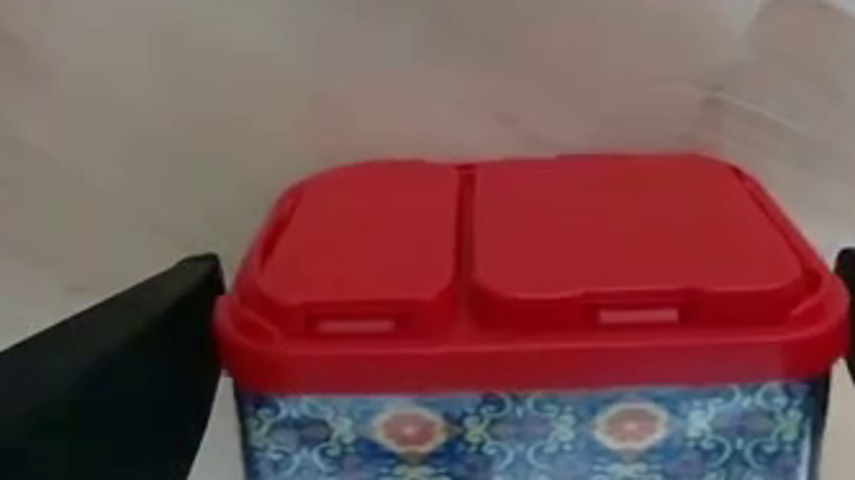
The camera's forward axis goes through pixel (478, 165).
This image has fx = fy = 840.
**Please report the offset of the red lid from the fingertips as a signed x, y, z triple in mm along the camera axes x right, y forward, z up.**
(0, -23, 7)

